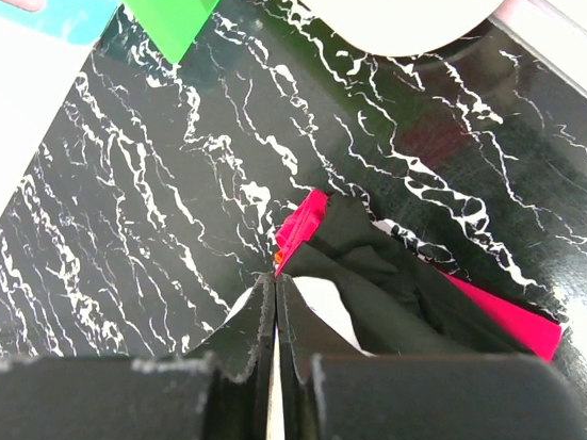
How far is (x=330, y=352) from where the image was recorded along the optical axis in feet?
0.26

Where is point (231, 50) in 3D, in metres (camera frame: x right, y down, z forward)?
(-0.069, -0.189, 0.465)

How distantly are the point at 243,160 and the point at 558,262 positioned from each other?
307 millimetres

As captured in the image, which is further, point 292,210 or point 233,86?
point 233,86

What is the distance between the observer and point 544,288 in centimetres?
32.1

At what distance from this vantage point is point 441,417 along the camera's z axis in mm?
31

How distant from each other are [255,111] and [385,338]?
0.28 metres

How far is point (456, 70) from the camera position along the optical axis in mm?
351

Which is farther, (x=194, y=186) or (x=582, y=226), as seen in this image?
(x=194, y=186)

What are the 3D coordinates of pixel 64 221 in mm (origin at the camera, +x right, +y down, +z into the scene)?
(-353, 2, 627)

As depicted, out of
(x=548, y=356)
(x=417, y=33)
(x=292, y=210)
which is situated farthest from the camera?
(x=292, y=210)

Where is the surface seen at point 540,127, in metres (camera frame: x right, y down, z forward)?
(0.188, -0.070, 0.322)

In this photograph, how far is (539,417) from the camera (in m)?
0.03

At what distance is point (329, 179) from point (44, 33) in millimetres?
428

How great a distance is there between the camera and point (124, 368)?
33 millimetres

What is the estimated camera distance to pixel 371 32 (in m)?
0.36

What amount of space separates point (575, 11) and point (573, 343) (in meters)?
0.24

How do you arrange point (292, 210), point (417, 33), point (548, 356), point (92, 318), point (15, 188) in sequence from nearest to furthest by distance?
point (548, 356), point (417, 33), point (292, 210), point (92, 318), point (15, 188)

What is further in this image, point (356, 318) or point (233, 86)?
point (233, 86)

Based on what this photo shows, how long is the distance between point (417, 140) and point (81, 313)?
1.745 ft

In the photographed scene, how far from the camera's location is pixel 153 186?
0.53 m

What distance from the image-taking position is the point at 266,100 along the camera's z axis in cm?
44.3

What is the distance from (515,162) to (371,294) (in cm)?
15.3
